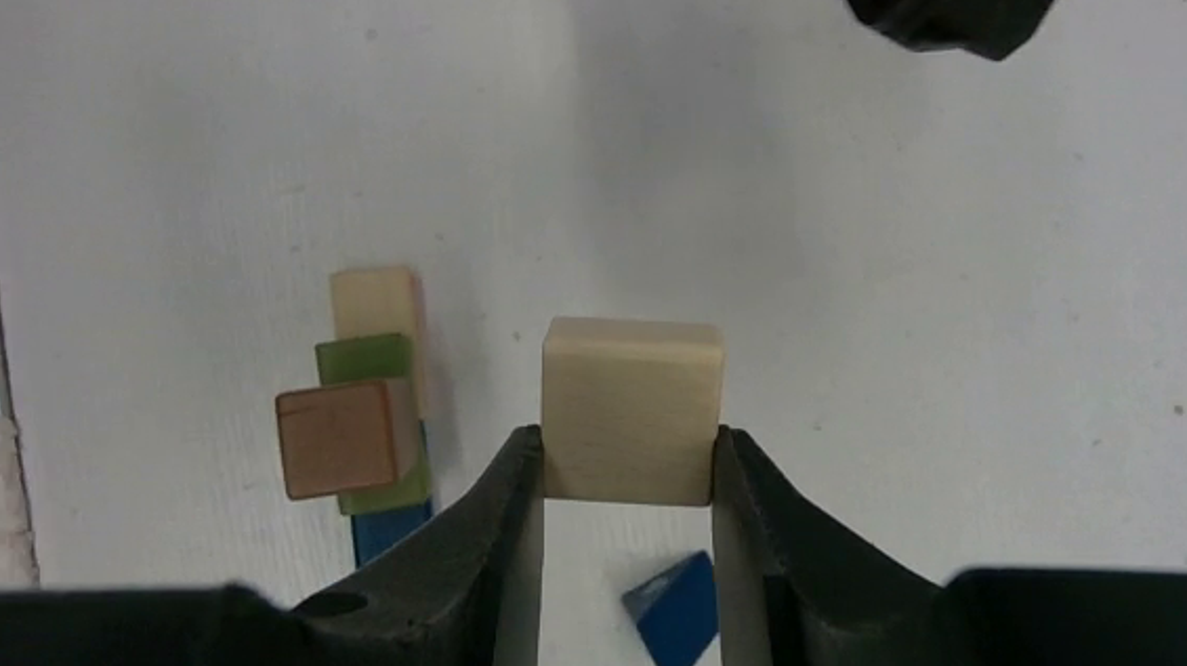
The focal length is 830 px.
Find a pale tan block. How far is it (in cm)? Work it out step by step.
Position in the image: (631, 408)
Endpoints: (626, 503), (635, 321)
Size in the image = √((635 − 626)² + (503 − 321)²) = 182 px
Real size ≈ 3.1 cm
Depth = focal length × real size ÷ size in the image = 830 × 3.1 ÷ 182 = 14.1 cm
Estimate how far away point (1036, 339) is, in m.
0.377
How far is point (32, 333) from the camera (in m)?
0.299
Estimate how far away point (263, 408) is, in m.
0.313
